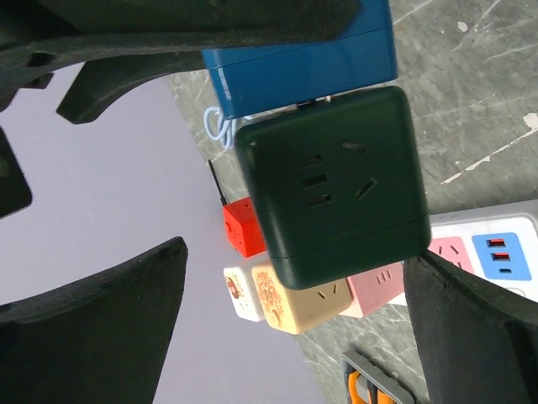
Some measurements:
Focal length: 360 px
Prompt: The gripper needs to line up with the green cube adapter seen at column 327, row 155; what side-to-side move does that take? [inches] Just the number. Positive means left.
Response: -0.4

